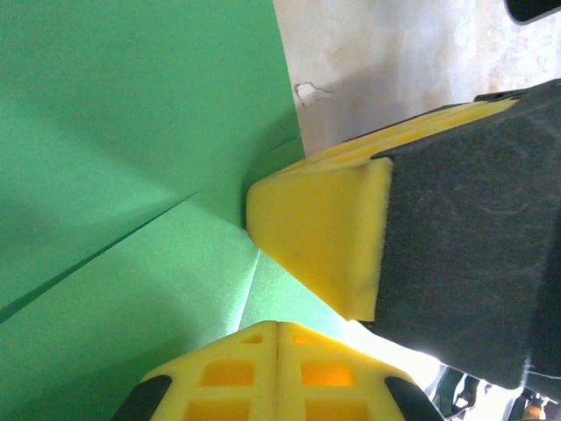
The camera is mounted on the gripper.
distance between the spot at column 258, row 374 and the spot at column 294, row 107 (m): 0.069
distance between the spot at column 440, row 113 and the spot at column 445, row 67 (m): 0.082
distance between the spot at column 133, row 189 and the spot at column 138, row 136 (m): 0.011
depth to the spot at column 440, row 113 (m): 0.097
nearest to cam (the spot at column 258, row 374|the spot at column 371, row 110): spot at column 258, row 374
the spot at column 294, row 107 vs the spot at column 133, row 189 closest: spot at column 133, row 189
